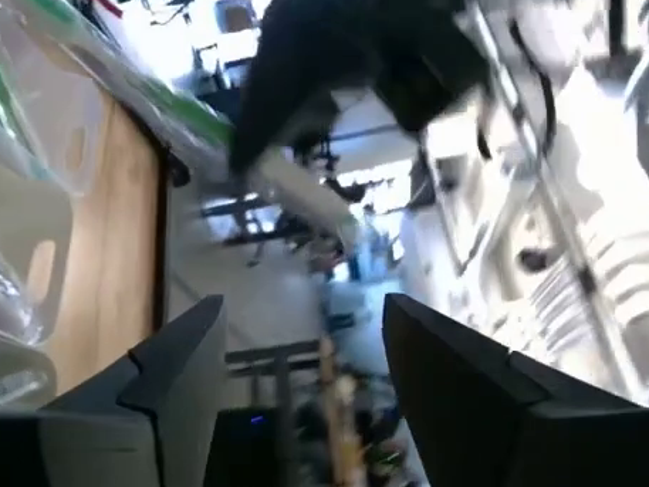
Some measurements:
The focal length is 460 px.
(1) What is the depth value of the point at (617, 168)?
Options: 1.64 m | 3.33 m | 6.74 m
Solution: 3.33 m
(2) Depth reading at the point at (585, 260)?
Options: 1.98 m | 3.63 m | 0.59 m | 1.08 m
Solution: 3.63 m
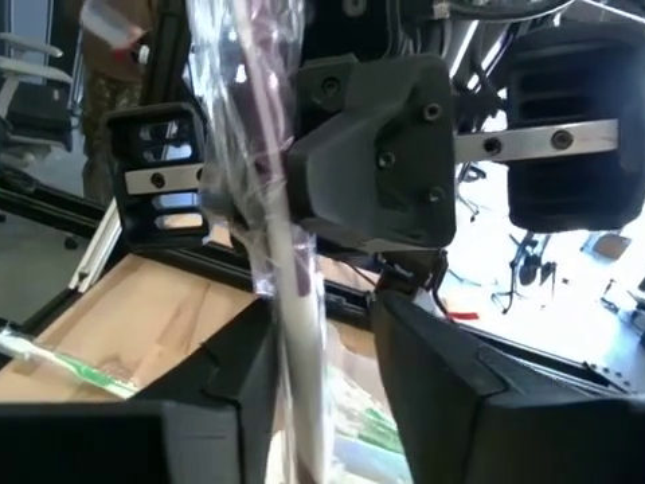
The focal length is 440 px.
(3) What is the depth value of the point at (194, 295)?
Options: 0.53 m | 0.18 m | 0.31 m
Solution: 0.53 m
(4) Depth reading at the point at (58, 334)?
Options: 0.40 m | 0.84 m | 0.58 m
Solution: 0.40 m
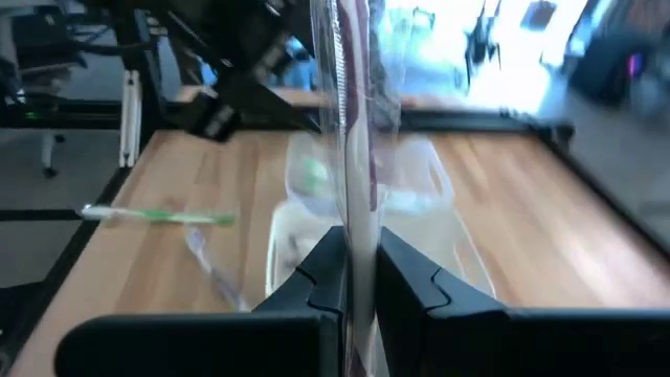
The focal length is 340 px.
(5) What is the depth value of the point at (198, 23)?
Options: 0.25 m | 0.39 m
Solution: 0.25 m
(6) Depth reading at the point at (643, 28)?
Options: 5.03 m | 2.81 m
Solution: 2.81 m
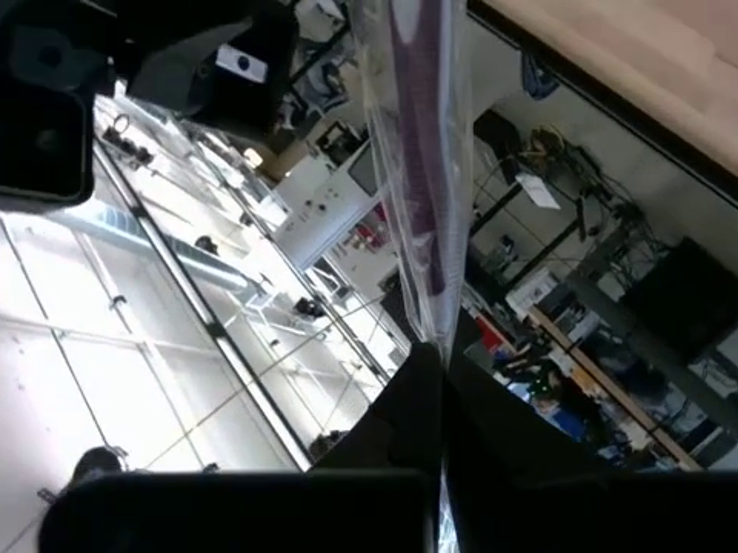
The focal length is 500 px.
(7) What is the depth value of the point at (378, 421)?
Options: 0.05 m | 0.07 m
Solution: 0.07 m
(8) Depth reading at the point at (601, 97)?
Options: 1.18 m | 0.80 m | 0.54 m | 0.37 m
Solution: 0.54 m
